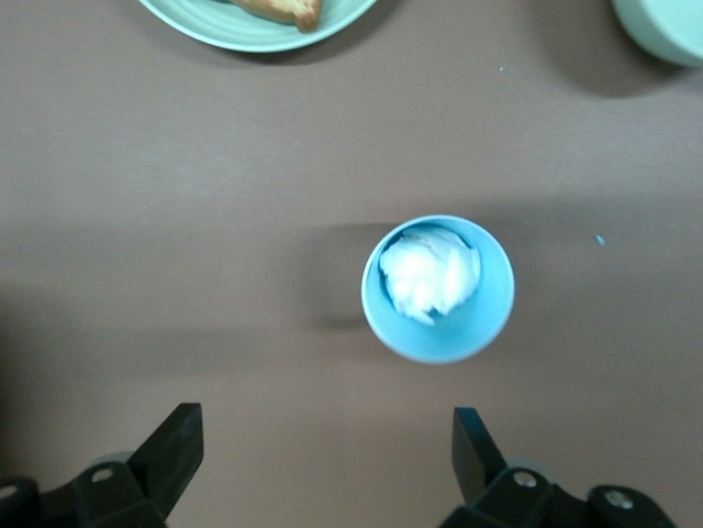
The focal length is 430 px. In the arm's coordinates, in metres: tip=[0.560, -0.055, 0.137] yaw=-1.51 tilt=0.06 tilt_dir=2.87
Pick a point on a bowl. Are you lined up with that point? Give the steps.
Bowl: pixel (462, 332)
Where the gripper would land: (344, 326)
Offset right in the image ~ 0.071 m
Offset up in the image ~ 0.013 m
Image right, in the arm's axes = (cos(yaw), sin(yaw)) = (cos(-1.51), sin(-1.51)) = (0.061, -0.998)
Image up, in the arm's axes = (-sin(yaw), cos(yaw)) = (0.998, 0.061)
Move = offset right * image right + offset up * image up = 0.071 * (0.061, -0.998) + 0.013 * (0.998, 0.061) = (0.017, -0.070) m
Goal = tip + move = (0.560, -0.055) + (0.017, -0.070) = (0.577, -0.125) m
Distance to move = sqrt(0.017**2 + (-0.070)**2) = 0.072 m
Lined up (within 0.02 m)? 0.072 >= 0.02, so no
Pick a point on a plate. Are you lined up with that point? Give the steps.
Plate: pixel (218, 22)
Where the gripper would land: (344, 326)
Offset right in the image ~ -0.072 m
Offset up in the image ~ 0.201 m
Image right, in the arm's axes = (cos(yaw), sin(yaw)) = (cos(-1.51), sin(-1.51)) = (0.061, -0.998)
Image up, in the arm's axes = (-sin(yaw), cos(yaw)) = (0.998, 0.061)
Move = offset right * image right + offset up * image up = -0.072 * (0.061, -0.998) + 0.201 * (0.998, 0.061) = (0.196, 0.084) m
Goal = tip + move = (0.560, -0.055) + (0.196, 0.084) = (0.756, 0.029) m
Distance to move = sqrt(0.196**2 + 0.084**2) = 0.213 m
Lined up (within 0.02 m)? 0.213 >= 0.02, so no
